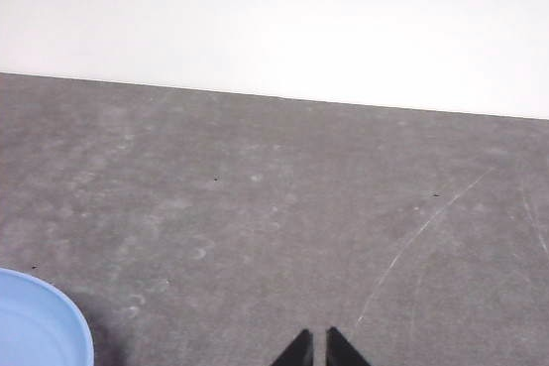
Which direction in the picture, right or left, would the thin pale scratch @ (444, 207) travel if it were pushed directly away from the gripper?
Right
Between the blue plate @ (44, 346) and the image centre, which has the smaller pixel x-coordinate, the centre or the object?
The object
